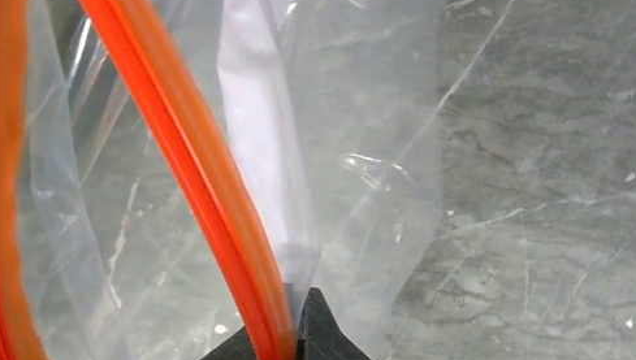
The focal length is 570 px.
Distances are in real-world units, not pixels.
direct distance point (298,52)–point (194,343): 21.1 cm
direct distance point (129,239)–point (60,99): 10.9 cm
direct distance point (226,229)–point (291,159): 30.1 cm
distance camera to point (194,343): 37.5 cm
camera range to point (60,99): 39.8 cm
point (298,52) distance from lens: 39.5 cm
